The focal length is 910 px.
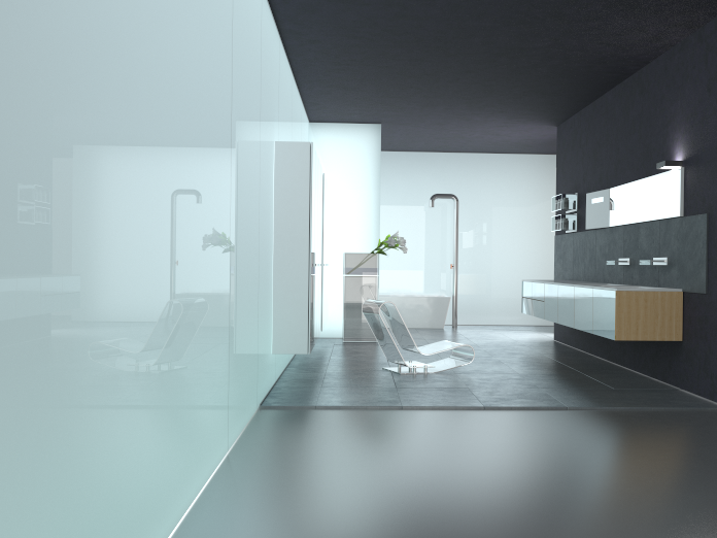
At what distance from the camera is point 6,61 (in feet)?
7.68

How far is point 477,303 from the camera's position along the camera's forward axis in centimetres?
1989

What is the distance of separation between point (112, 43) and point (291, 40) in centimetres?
715

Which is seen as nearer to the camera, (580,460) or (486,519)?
(486,519)

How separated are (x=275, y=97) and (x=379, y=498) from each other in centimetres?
554

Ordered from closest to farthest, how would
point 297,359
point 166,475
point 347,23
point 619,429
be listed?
point 166,475
point 619,429
point 347,23
point 297,359

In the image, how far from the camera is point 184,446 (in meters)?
4.79

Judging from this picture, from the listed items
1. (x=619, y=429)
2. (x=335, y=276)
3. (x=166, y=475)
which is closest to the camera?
(x=166, y=475)

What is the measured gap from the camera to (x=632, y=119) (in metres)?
11.6

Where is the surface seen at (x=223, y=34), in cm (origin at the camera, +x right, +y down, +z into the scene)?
(-87, -151, 594)

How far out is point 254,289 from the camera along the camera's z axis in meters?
7.94

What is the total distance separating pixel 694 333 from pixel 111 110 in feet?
24.6

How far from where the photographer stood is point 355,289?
50.1ft

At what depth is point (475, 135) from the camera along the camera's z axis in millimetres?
17329

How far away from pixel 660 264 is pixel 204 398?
6.61m

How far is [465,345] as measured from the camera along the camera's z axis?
11.2 meters

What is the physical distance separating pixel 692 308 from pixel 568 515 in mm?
5212

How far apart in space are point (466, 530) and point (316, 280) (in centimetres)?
655

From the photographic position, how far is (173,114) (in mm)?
4401

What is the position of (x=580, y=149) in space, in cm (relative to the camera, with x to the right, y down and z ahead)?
(351, -188, 1430)

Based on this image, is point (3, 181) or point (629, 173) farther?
point (629, 173)

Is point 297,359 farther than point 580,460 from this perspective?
Yes

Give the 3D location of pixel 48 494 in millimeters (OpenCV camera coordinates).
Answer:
(-892, 651, 2690)
